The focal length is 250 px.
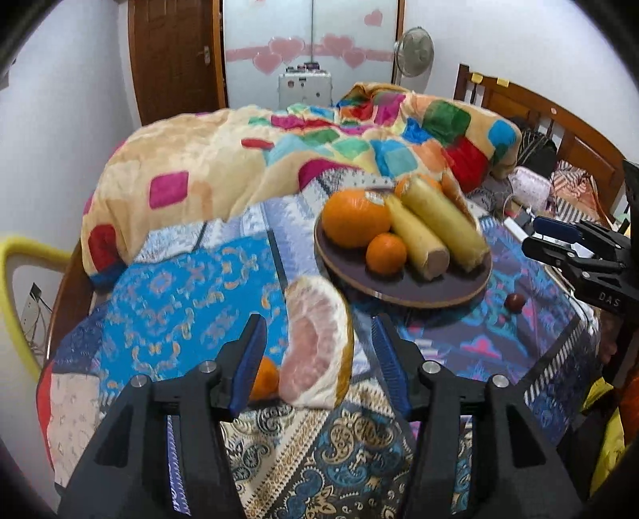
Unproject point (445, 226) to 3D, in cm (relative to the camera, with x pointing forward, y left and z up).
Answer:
(20.9, -11.8, 2.8)

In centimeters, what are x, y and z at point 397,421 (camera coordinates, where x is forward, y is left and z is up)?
(13.4, -5.2, -11.2)

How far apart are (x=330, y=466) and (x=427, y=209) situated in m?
0.230

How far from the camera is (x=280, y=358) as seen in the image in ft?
0.567

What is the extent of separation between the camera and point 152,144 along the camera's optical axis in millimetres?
463

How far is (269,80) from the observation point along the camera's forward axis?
1521mm

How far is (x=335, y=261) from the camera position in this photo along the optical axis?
22.1cm

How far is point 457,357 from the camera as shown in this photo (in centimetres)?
16.4

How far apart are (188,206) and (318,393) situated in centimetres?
39.7

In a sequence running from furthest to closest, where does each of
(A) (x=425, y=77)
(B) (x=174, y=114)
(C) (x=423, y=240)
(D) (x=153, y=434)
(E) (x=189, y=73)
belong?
(B) (x=174, y=114), (E) (x=189, y=73), (A) (x=425, y=77), (C) (x=423, y=240), (D) (x=153, y=434)

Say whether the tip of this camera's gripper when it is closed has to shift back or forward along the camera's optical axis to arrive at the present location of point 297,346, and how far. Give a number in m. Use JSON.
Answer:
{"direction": "forward", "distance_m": 0.038}

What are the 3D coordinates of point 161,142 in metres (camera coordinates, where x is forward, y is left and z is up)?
(0.478, 0.402, 0.292)

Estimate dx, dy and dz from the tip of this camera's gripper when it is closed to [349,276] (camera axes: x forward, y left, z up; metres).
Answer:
(0.075, -0.025, 0.019)

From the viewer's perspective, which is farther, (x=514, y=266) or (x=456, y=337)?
(x=514, y=266)

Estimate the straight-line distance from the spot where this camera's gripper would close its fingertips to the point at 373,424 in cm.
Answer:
8.6

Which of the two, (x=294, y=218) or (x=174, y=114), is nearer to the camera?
(x=294, y=218)

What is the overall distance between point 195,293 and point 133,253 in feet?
1.127

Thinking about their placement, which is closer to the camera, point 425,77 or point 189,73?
point 425,77

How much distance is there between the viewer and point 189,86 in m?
1.702

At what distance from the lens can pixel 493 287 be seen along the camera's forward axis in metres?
0.214

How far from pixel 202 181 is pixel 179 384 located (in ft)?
1.447

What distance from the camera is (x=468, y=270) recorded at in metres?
0.204

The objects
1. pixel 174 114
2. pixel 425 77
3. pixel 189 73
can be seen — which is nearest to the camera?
pixel 425 77

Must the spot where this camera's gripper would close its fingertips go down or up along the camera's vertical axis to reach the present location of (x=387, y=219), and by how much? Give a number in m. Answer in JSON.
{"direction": "up", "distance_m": 0.069}

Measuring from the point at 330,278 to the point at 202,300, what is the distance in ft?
0.407

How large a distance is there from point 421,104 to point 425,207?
25.34 inches

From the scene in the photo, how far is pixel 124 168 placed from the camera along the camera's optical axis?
0.423 meters
